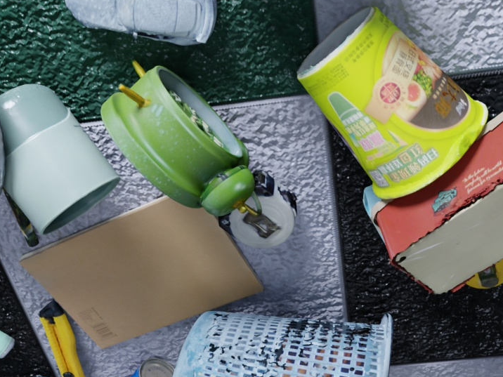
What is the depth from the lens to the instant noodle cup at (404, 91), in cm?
51.1
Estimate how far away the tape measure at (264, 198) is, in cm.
61.5
